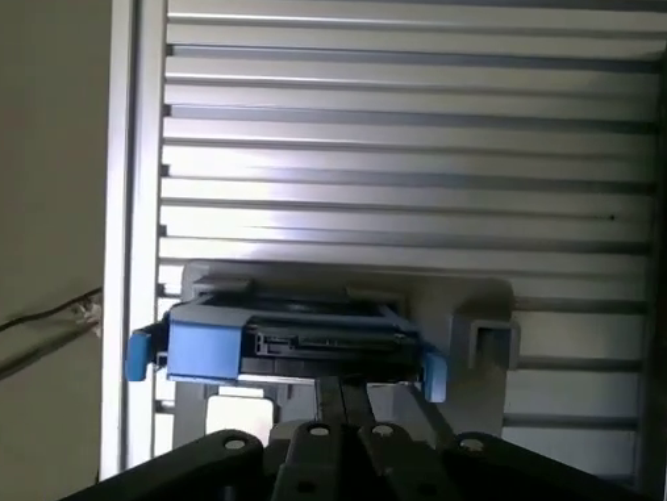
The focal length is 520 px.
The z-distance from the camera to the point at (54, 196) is 113.4 cm.
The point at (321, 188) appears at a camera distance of 34.2 cm.
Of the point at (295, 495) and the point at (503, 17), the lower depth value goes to the point at (295, 495).
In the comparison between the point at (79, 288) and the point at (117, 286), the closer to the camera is the point at (117, 286).
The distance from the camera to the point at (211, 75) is 33.7 cm.
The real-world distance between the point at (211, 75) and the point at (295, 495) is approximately 30.3 cm.
